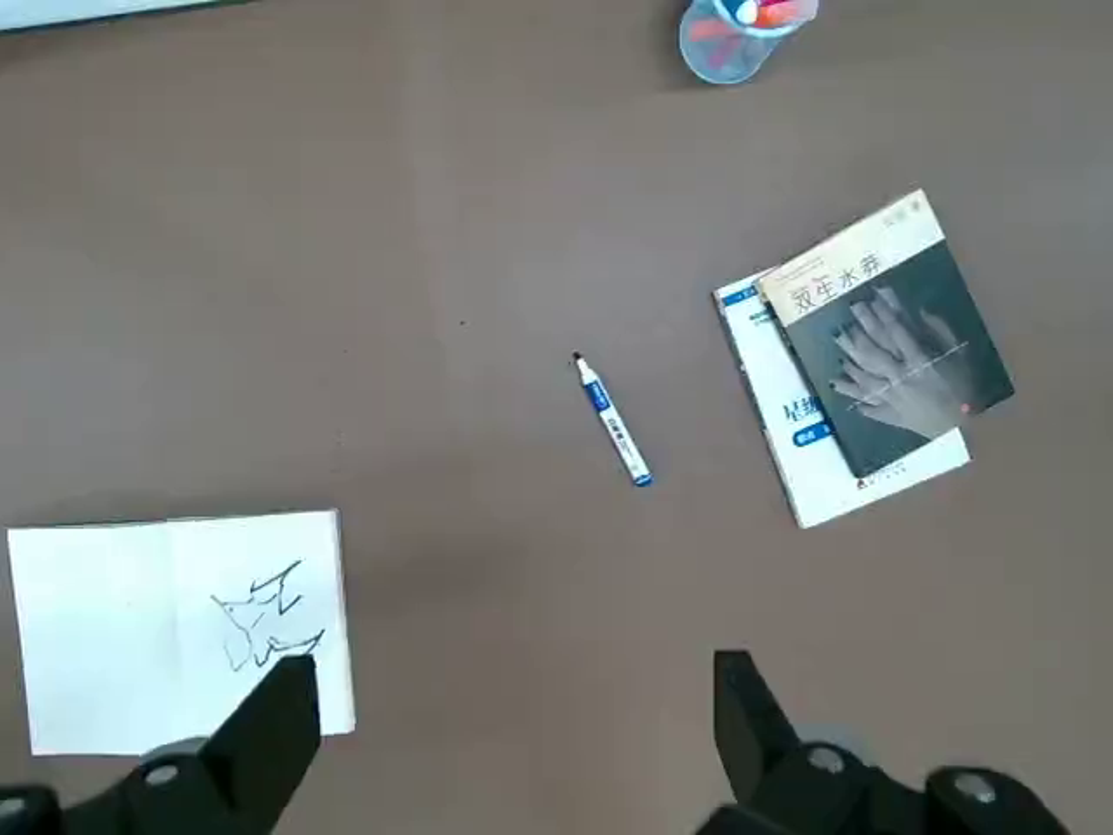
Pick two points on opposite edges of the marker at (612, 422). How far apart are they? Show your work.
True size ≈ 13.6 cm
Edges: (577, 354), (645, 485)
Size in the image = √((645 − 577)² + (485 − 354)²) = 148 px
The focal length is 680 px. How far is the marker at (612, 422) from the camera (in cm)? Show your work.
Distance = focal length × true size / size in the image = 680 × 13.6 / 148 = 62.5 cm
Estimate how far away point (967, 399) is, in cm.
61.8
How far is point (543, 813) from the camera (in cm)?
64.6
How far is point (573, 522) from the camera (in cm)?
62.8
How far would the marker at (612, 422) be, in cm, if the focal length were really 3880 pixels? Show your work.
Distance = focal length × true size / size in the image = 3880 × 13.6 / 148 = 356.5 cm
